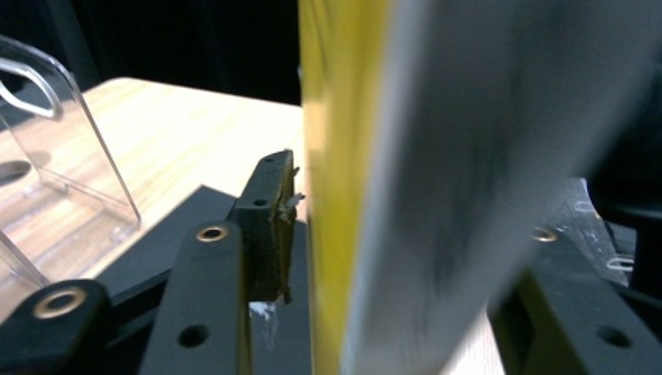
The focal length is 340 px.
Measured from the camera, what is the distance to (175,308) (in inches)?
2.19

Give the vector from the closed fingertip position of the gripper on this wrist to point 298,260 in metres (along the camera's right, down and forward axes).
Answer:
(-0.027, 0.054, 0.125)

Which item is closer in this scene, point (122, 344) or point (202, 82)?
point (122, 344)

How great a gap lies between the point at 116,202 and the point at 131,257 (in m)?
0.091

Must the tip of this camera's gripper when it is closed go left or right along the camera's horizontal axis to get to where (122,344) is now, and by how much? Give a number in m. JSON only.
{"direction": "left", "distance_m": 0.043}

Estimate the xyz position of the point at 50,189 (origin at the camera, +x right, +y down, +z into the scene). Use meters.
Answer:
(-0.281, 0.002, 0.336)

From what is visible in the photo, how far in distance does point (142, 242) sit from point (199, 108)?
28.2 centimetres

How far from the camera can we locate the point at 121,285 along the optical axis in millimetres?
212

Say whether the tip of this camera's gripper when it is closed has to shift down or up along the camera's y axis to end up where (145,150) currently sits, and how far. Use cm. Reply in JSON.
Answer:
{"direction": "up", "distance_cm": 3.9}

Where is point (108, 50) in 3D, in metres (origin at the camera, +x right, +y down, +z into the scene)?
(-0.820, -0.506, 1.240)

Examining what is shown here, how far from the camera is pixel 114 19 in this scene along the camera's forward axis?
1230 mm

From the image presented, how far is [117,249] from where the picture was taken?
0.923ft

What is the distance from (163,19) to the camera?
125.6cm

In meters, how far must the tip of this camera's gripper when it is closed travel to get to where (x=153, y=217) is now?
0.266

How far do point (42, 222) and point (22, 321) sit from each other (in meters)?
0.325

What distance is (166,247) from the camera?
9.29 inches

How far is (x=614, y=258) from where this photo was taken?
3.587 ft

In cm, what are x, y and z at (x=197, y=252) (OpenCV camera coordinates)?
(-2.7, 1.3, 6.9)

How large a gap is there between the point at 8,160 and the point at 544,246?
19.93 inches

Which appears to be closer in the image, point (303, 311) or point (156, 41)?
point (303, 311)

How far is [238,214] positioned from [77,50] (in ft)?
5.023

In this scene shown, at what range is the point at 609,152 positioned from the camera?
28.9cm

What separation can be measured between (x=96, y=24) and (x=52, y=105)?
1.225 m

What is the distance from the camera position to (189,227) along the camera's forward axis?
251 millimetres

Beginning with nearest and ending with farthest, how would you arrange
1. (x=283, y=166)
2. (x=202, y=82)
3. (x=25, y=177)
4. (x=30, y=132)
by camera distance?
(x=283, y=166) → (x=30, y=132) → (x=25, y=177) → (x=202, y=82)

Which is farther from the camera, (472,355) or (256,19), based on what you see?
(256,19)

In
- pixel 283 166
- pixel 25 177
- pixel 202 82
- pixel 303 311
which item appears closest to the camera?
pixel 283 166
